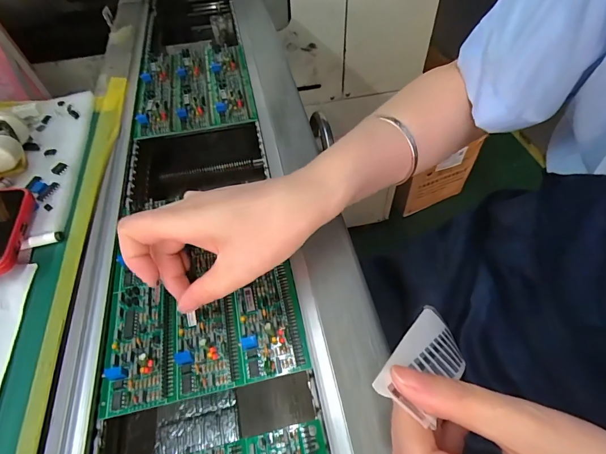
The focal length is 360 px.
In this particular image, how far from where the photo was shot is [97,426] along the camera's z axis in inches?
8.25

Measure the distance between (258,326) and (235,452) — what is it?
7.1 centimetres

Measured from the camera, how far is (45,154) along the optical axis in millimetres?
327

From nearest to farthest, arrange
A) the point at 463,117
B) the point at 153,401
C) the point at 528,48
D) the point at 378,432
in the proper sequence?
the point at 378,432
the point at 153,401
the point at 528,48
the point at 463,117

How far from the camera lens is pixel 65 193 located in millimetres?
293

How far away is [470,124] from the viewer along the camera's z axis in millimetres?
295

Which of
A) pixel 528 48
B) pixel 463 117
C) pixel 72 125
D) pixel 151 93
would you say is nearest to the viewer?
pixel 528 48

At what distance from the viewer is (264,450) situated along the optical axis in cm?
19.5

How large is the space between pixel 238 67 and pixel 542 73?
0.322 meters

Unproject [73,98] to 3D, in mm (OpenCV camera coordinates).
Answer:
(-233, -131, 367)

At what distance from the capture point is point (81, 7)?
0.842m

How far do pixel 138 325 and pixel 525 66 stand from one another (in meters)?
0.311

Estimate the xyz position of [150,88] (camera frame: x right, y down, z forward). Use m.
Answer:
(-0.176, -0.160, 0.416)

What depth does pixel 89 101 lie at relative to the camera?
375 mm

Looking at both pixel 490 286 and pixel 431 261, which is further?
pixel 431 261

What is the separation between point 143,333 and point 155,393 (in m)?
0.041

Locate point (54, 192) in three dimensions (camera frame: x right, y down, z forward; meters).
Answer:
(-0.200, -0.028, 0.291)

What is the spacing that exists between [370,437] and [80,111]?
0.383 meters

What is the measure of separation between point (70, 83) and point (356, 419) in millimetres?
688

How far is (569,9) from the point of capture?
21.0 centimetres

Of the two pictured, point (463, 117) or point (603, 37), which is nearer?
point (603, 37)

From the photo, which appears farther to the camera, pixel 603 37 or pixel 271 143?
pixel 271 143

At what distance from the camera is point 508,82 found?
0.250 metres
